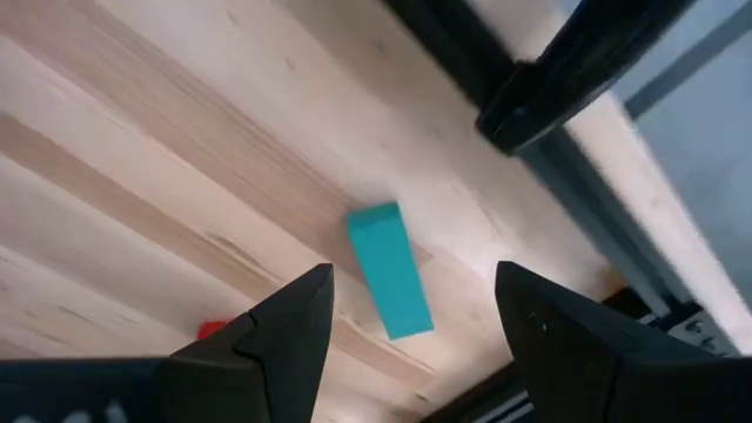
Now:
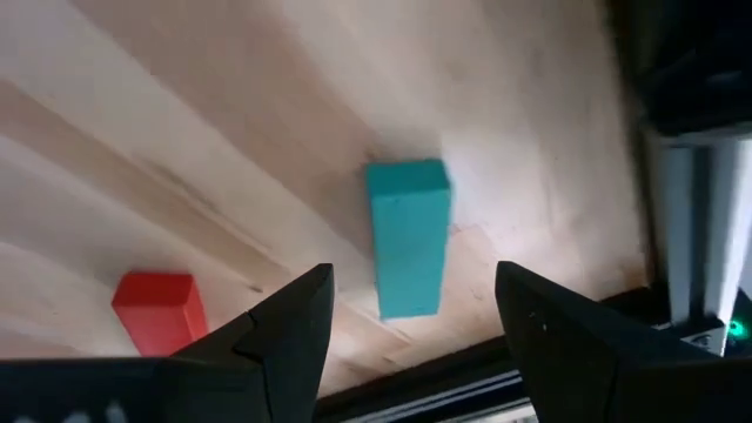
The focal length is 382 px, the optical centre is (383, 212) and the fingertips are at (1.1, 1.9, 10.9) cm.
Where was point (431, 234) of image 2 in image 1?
[402, 257]
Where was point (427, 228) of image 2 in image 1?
[395, 249]
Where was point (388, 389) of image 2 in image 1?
out of view
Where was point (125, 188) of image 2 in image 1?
[199, 255]
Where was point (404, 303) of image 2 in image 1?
[403, 322]
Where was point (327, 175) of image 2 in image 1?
[322, 226]
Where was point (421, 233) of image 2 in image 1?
[392, 254]
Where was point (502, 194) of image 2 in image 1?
[452, 220]
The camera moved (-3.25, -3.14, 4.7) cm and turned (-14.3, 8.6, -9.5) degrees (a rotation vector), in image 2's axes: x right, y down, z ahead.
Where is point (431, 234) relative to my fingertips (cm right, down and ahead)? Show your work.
Same point in image 1: (402, 257)
Lens distortion: small
Without the rotation = (402, 257) rotated by (14.3, -8.6, 9.5) degrees = (345, 159)
Parallax in x = 345 - 431 = -86 px
Pixels from centre = 345 - 383 = -38 px
Depth = (focal length * move right - pixels from centre * move ahead) / parallax = (382 * (-3.25) - (-38) * 4.7) / (-86) = (-1241.5 - (-178.6)) / (-86) = -1062.9 / (-86) = 12.4 cm
Right of the camera = (x - centre x) * depth / focal length = (431 - 383) * 12.4 / 382 = 1.6 cm
Down from the camera = (y - centre y) * depth / focal length = (234 - 212) * 12.4 / 382 = 0.7 cm
Offset = (right, down, depth) - fingertips = (1.6, 0.7, 12.4) - (1.1, 1.9, 10.9) = (0.5, -1.2, 1.5) cm
Between the fingers? no
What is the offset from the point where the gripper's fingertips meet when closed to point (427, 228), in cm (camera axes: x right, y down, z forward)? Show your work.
Same point in image 1: (395, 249)
Lens distortion: small
Without the rotation = (395, 249) rotated by (14.3, -8.6, 9.5) degrees = (339, 150)
Parallax in x = 339 - 427 = -88 px
Pixels from centre = 339 - 383 = -44 px
Depth = (focal length * move right - pixels from centre * move ahead) / parallax = (382 * (-3.25) - (-44) * 4.7) / (-88) = (-1241.5 - (-206.8)) / (-88) = -1034.7 / (-88) = 11.8 cm
Right of the camera = (x - centre x) * depth / focal length = (427 - 383) * 11.8 / 382 = 1.4 cm
Down from the camera = (y - centre y) * depth / focal length = (228 - 212) * 11.8 / 382 = 0.5 cm
Offset = (right, down, depth) - fingertips = (1.4, 0.5, 11.8) - (1.1, 1.9, 10.9) = (0.3, -1.4, 0.9) cm
Between the fingers? maybe
